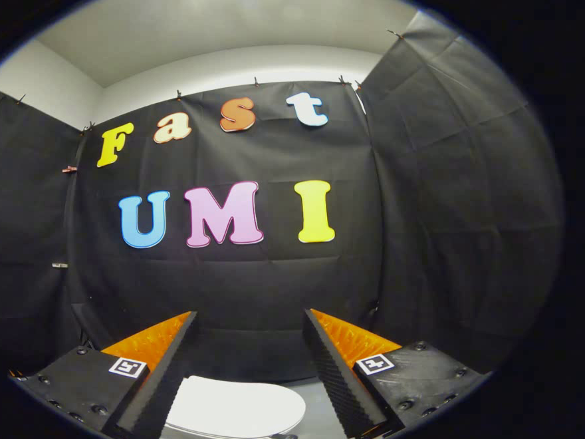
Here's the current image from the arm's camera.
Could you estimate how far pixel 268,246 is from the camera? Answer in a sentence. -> It's 0.887 m away.
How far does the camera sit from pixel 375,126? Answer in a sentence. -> It's roughly 1.000 m from the lens.
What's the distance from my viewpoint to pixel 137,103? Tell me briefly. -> Somewhere near 1.418 m.
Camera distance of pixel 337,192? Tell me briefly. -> 0.959 m or so.
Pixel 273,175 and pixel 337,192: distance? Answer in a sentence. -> My estimate is 0.296 m.
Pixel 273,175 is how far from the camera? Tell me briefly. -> About 0.950 m.
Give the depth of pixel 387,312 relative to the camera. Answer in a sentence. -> It's 0.861 m away.
